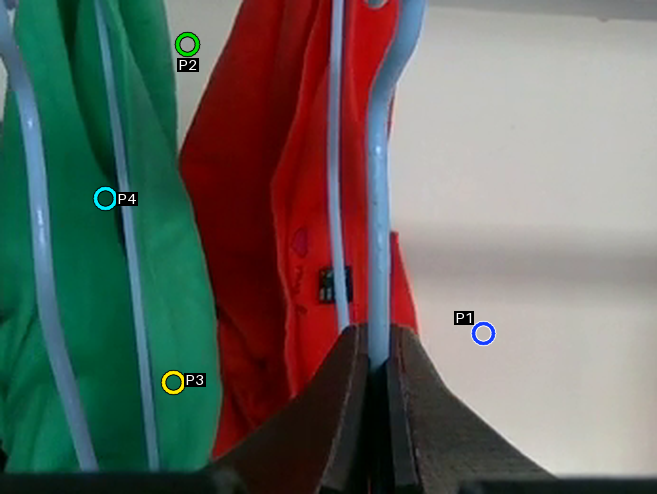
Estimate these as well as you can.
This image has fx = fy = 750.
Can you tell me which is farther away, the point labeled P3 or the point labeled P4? The point labeled P4
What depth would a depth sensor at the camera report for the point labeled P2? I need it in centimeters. 62.9 cm
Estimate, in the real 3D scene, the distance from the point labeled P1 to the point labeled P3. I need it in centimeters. 33.7 cm
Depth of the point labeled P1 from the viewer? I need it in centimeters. 56.0 cm
